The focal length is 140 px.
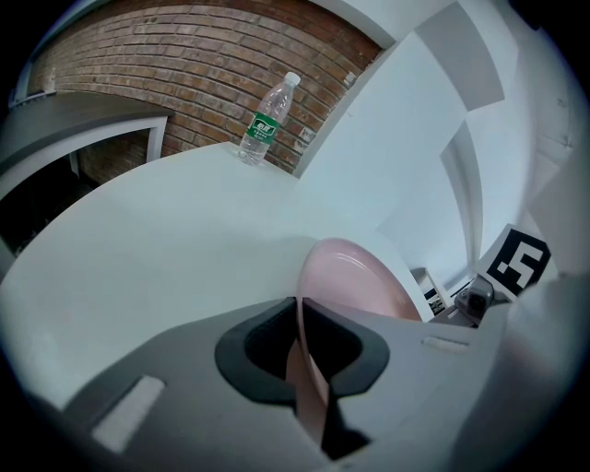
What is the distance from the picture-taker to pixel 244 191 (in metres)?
0.214

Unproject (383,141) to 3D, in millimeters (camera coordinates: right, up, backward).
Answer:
(289, 305, -368)

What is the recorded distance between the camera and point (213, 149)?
26.2 centimetres

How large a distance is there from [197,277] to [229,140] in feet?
2.088

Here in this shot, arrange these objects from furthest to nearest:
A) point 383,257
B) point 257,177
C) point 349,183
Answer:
1. point 349,183
2. point 383,257
3. point 257,177

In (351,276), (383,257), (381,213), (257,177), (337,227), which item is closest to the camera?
(351,276)

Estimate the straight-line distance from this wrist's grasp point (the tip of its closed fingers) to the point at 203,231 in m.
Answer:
0.113

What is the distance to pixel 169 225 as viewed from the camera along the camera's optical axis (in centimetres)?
10.1

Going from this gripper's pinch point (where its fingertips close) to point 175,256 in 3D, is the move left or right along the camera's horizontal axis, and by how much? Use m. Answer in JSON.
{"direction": "left", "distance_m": 0.104}

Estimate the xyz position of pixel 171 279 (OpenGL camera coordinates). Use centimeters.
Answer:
(-8.9, -3.4, -7.7)

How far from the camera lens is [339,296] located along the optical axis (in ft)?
0.517

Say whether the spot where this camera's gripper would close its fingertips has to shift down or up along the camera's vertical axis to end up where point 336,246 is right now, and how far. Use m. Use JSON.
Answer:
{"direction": "up", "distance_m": 0.034}

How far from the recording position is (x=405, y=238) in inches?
25.46

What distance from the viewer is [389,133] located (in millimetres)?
350

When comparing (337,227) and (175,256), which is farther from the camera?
(337,227)

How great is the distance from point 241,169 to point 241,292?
0.846ft

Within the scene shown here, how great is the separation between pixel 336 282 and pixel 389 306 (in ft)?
0.374

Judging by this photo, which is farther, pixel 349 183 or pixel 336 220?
pixel 349 183

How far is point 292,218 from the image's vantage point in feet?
0.778

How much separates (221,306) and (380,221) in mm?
656

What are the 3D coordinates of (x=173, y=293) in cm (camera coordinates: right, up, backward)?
(-8.4, -4.2, -7.2)

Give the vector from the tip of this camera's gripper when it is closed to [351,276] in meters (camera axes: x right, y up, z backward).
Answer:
(0.071, -0.009, -0.079)

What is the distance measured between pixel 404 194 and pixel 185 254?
27.30 inches

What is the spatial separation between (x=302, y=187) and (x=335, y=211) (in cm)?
12.5

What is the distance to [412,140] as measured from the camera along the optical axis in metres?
0.355

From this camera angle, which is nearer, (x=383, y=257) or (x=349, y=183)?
(x=383, y=257)

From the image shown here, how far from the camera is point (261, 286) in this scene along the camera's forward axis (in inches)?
4.67
